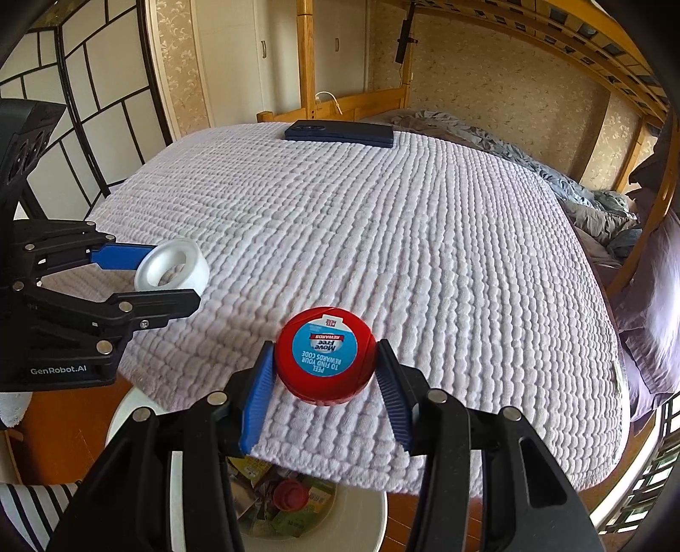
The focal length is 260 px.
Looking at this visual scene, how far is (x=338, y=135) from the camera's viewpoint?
0.33m

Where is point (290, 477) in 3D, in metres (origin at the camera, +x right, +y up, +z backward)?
(-0.049, -0.258, -0.282)

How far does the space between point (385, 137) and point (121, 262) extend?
347 millimetres

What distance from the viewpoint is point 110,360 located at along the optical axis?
73mm

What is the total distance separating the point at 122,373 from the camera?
13.7 centimetres

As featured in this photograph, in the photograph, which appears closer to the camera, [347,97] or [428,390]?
[428,390]

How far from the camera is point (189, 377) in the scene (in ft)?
0.46

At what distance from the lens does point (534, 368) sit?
0.14 m

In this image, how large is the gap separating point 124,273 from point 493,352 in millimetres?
312

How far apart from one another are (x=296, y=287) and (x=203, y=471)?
14.3cm

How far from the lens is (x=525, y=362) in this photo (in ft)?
0.45

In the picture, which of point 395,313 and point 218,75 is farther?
point 218,75

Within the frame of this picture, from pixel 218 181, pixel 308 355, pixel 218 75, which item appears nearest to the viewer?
pixel 308 355

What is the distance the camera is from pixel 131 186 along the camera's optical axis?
30.5 cm

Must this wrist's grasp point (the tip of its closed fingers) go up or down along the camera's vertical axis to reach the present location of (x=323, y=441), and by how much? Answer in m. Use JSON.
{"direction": "down", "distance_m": 0.044}

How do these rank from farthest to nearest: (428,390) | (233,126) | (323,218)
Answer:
(233,126), (323,218), (428,390)

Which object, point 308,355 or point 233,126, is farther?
point 233,126

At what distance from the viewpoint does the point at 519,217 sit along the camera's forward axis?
23.8cm

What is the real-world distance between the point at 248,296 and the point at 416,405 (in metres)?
0.14

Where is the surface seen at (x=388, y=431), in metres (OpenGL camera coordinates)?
(0.033, -0.077, -0.122)

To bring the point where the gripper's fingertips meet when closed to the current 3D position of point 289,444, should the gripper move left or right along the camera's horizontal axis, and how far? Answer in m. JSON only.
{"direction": "left", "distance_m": 0.021}

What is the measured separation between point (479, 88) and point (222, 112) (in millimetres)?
2031

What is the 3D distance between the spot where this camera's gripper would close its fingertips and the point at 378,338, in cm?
4.1

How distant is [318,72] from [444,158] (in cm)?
193.3

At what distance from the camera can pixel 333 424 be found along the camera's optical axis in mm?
126

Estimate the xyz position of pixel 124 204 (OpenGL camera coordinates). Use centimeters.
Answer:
(-28.5, 11.7, -27.4)

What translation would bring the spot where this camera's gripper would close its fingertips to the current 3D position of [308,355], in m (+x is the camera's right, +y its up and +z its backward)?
(-0.009, 0.007, 0.018)
